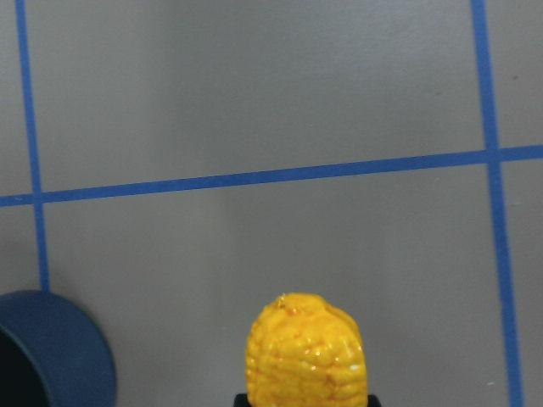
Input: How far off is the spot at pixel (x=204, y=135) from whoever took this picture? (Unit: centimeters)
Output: ~33.8 cm
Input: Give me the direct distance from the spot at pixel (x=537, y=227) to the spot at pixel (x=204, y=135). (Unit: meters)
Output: ~0.271 m
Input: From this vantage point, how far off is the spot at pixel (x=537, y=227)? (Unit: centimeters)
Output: ~28.9 cm
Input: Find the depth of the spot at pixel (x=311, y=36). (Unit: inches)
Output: ~12.6 in
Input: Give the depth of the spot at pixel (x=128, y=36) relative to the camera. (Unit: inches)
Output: ~13.8 in
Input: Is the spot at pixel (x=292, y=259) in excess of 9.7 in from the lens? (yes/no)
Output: yes
